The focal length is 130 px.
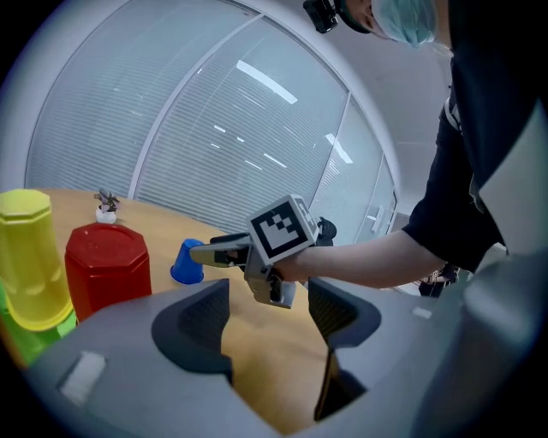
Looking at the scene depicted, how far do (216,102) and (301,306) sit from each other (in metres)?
0.956

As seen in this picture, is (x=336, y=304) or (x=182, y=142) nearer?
(x=336, y=304)

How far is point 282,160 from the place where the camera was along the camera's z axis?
0.791m

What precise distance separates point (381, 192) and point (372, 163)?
0.655 metres

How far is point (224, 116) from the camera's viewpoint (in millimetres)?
565

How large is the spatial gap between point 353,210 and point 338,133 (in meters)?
0.851

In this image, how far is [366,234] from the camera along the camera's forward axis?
1.785 m

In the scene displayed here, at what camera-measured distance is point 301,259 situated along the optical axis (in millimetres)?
172

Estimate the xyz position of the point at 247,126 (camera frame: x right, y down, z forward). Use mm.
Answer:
(-142, -517, 632)

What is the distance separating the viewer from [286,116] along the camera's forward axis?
0.715 metres

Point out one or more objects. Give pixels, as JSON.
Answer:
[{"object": "red cup", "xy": [107, 266]}, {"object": "yellow cup", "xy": [30, 257]}]

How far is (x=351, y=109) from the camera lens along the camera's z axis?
0.976m

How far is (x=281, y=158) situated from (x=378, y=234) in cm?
263.1

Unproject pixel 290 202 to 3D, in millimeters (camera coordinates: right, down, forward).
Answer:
(21, -18, 145)

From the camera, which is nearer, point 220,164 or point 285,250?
point 285,250

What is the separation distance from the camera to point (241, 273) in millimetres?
344

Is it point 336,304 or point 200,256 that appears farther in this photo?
point 200,256

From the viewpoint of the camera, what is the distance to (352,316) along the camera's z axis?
4.7 centimetres
